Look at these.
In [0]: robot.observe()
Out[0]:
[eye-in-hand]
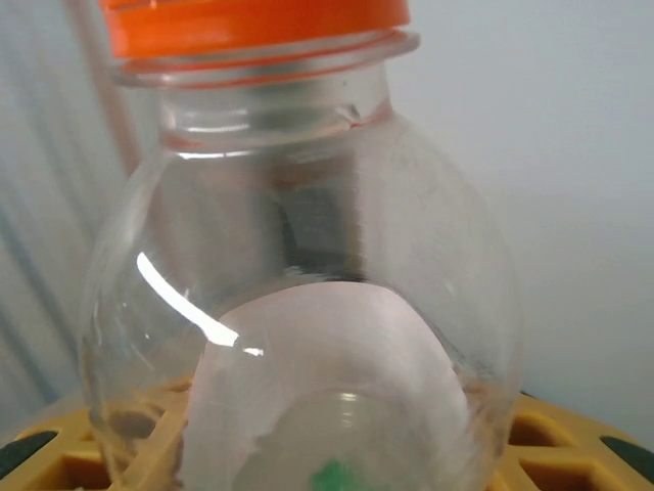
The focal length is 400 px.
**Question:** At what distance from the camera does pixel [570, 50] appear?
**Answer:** 17.5 inches

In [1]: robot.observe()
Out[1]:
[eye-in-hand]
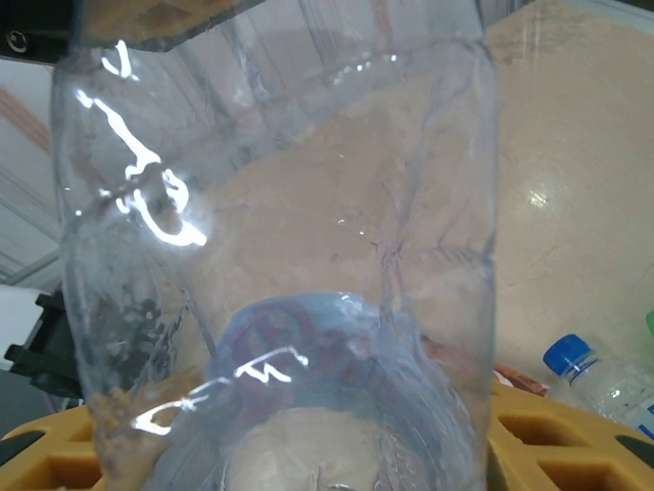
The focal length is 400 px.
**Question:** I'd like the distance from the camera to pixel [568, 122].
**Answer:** 18.3 inches

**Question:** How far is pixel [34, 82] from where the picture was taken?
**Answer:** 19.5 inches

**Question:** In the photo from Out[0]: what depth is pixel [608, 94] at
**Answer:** 17.1 inches

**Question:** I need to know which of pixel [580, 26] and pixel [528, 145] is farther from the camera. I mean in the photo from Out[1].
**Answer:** Pixel [580, 26]

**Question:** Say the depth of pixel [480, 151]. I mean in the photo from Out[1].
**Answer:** 18.3 inches

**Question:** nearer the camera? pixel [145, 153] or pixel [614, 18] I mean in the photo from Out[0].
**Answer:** Pixel [614, 18]

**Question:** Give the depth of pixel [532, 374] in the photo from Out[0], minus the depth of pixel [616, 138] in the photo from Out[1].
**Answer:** 9.4 inches

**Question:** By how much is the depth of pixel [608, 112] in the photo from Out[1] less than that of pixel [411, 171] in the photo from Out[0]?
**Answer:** 7.2 inches

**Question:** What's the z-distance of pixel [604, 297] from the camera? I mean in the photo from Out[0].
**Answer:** 20.8 inches

